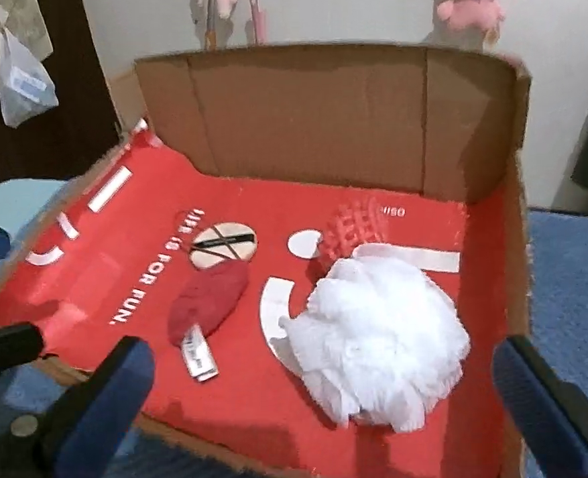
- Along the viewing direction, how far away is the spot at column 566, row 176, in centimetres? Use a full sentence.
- The spot at column 566, row 176 appears at a camera distance of 113.2 cm.
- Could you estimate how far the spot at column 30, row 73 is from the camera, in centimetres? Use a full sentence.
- Along the camera's viewing axis, the spot at column 30, row 73 is 103.0 cm out.
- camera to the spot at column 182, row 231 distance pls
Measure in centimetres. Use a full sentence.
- The spot at column 182, row 231 has a depth from the camera of 36.8 cm.
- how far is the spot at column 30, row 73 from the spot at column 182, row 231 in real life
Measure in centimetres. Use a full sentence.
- The distance of the spot at column 182, row 231 from the spot at column 30, row 73 is about 111.6 cm.
